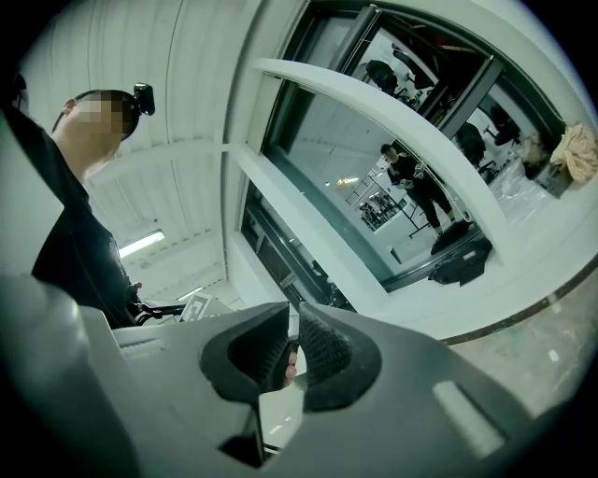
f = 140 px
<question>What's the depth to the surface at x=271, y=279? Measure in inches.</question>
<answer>Estimated at 92.0in.</answer>
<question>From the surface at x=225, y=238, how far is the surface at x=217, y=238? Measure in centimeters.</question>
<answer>That's roughly 20.1cm.</answer>
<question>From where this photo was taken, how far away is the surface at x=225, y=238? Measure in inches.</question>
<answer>That's 111.4in.</answer>
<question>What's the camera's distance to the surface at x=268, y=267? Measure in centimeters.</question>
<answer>Close to 241.8cm.</answer>
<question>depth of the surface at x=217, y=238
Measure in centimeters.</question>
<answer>Depth: 265.5cm.</answer>
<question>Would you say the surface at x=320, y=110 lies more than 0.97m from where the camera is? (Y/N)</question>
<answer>Y</answer>
